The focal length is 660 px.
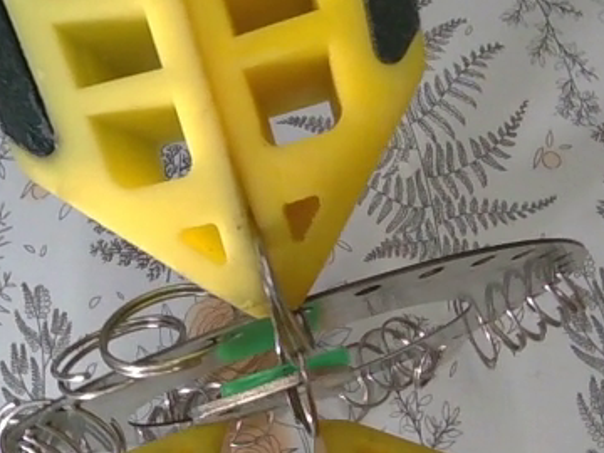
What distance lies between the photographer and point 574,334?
0.238m

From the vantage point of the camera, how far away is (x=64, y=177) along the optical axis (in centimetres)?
7.8

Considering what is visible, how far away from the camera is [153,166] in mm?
91

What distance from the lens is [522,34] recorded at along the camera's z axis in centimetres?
28.5

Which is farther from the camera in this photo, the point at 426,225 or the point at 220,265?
the point at 426,225

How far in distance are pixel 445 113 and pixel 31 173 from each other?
21.6 centimetres

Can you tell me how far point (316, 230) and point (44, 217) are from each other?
0.196m

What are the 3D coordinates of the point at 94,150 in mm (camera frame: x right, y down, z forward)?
(-25, -9, 77)

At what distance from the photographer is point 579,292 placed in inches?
9.52

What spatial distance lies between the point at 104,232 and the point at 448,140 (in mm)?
141

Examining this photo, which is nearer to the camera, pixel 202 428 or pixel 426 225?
pixel 202 428

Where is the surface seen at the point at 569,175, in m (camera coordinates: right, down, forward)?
(0.104, -0.020, 0.261)

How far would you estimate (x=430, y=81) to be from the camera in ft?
0.906

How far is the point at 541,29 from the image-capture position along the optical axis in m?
0.286

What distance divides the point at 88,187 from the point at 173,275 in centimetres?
16.8

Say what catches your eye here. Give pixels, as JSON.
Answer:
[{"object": "keyring", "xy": [470, 279]}, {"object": "green tag", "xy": [250, 381]}]

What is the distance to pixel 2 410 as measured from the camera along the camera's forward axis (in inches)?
8.85

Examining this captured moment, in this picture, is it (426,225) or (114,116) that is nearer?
(114,116)
